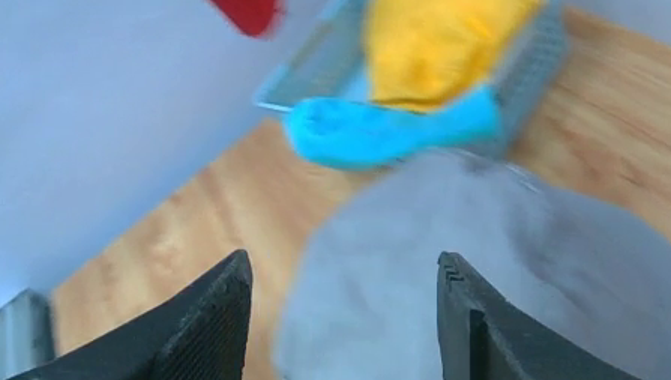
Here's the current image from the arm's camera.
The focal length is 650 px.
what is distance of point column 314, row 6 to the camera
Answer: 0.862 m
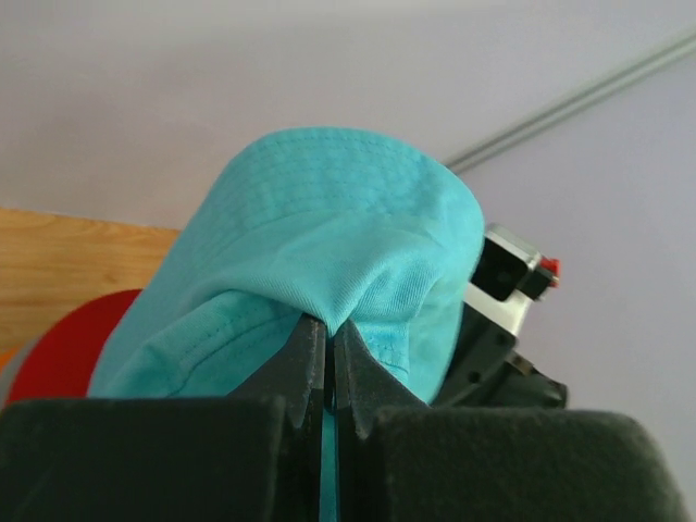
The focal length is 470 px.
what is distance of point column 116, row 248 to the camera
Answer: 0.641 m
